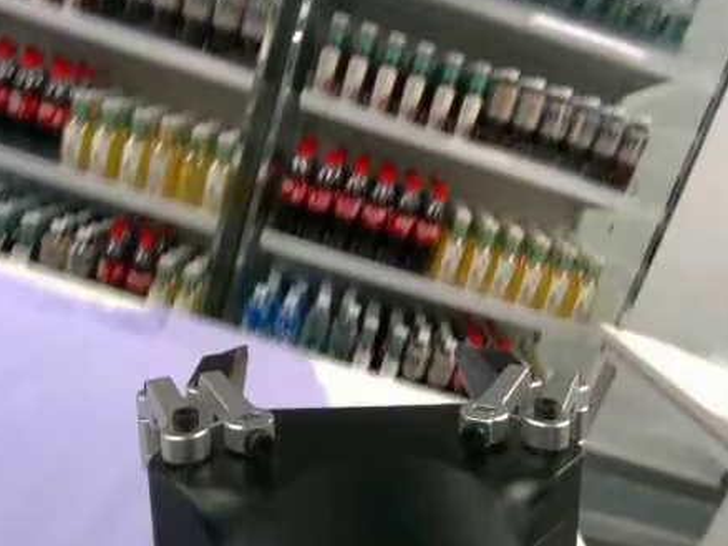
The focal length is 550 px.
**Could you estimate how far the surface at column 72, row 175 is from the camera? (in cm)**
113.5

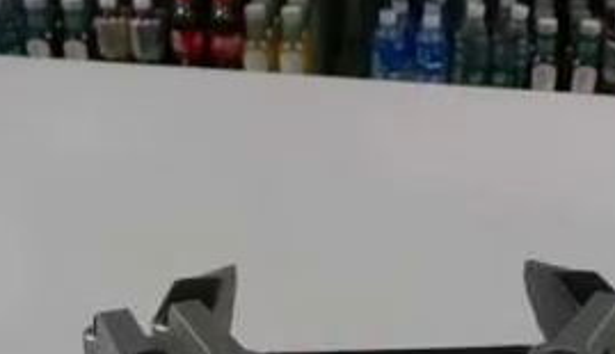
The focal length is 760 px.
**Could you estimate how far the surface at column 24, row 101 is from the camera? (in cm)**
59.9

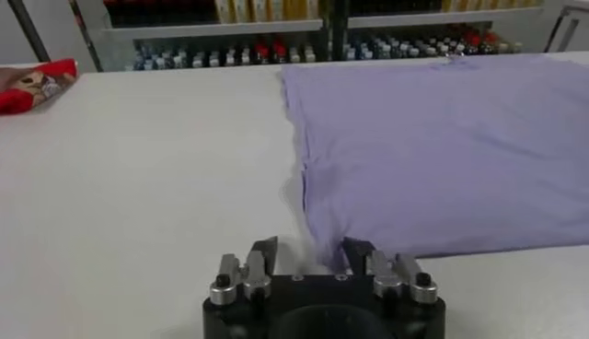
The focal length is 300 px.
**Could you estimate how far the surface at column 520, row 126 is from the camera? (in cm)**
39.6

